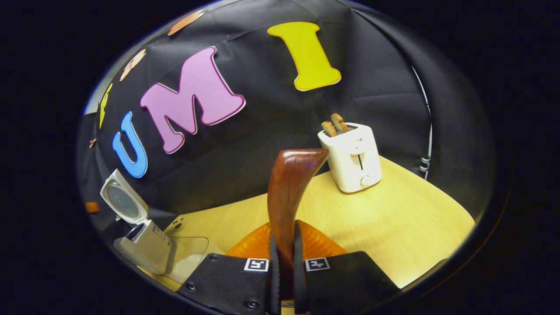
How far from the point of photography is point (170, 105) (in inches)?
12.58

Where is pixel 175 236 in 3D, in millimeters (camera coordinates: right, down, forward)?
(-504, 405, 434)

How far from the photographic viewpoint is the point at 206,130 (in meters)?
0.39

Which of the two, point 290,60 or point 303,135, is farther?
point 303,135

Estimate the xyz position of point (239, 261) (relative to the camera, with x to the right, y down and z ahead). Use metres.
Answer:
(-0.024, 0.067, 0.061)

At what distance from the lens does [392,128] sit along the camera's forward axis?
0.37 metres

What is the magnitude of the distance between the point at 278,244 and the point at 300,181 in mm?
61

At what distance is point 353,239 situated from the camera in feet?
0.64

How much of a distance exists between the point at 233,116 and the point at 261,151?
0.16m

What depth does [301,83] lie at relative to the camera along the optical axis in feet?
1.15

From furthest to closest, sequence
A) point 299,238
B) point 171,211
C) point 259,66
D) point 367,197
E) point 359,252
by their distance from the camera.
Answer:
point 171,211
point 259,66
point 367,197
point 299,238
point 359,252

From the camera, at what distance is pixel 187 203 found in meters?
0.57

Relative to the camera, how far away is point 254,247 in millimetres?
85

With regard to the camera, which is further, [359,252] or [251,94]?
[251,94]

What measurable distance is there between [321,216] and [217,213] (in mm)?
453

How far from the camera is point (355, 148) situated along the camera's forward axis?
265 millimetres

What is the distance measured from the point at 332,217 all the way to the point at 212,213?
524 millimetres

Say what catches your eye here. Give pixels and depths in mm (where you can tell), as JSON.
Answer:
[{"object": "clear container", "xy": [186, 258]}, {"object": "wooden spoon", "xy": [291, 183], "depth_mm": 81}, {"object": "white toaster", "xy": [352, 158], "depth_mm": 273}, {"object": "rice cooker", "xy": [146, 243]}]
